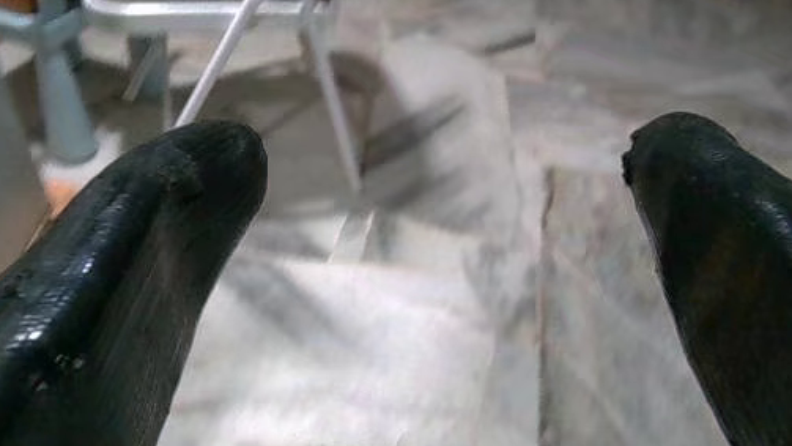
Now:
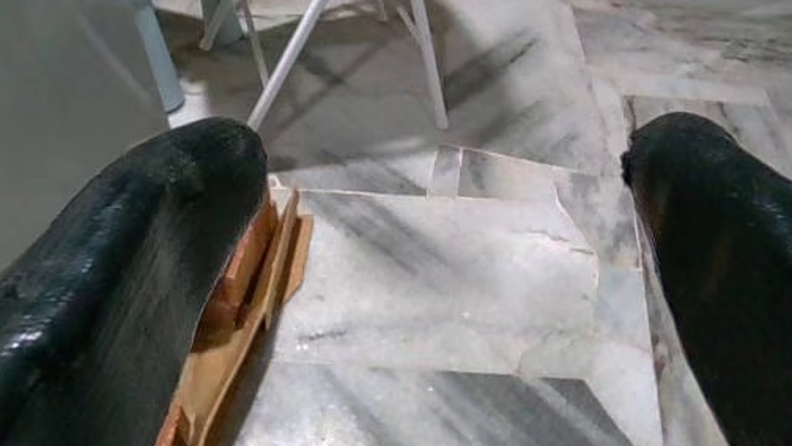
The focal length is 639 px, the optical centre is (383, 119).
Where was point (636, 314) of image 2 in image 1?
[527, 396]
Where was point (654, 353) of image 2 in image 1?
[540, 440]
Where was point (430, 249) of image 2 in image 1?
[322, 318]
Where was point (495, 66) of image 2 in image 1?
[418, 132]
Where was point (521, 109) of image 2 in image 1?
[439, 176]
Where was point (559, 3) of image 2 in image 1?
[493, 72]
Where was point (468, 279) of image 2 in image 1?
[357, 352]
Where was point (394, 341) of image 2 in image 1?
[268, 416]
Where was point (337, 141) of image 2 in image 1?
hidden
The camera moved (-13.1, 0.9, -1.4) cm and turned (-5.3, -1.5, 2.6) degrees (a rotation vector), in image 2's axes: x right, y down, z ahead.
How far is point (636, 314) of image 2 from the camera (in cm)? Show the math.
In image 1: (527, 396)
Lens distortion: small
With the camera's turn undone = (527, 396) rotated by (5.3, 1.5, -2.6) degrees = (550, 323)
Shift in x = 550 - 636 = -86 px
Pixels from centre = 550 - 383 = 167 px
Depth = (focal length * move right - pixels from centre * move ahead) / shift = (639 * (-13.1) - 167 * (-1.4)) / (-86) = (-8370.9 - (-233.8)) / (-86) = -8137.1 / (-86) = 94.6 cm
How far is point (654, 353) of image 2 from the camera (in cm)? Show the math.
In image 1: (540, 440)
Lens distortion: small
With the camera's turn undone = (540, 440) rotated by (5.3, 1.5, -2.6) degrees = (564, 364)
Shift in x = 564 - 654 = -90 px
Pixels from centre = 564 - 383 = 181 px
Depth = (focal length * move right - pixels from centre * move ahead) / shift = (639 * (-13.1) - 181 * (-1.4)) / (-90) = (-8370.9 - (-253.4)) / (-90) = -8117.5 / (-90) = 90.2 cm
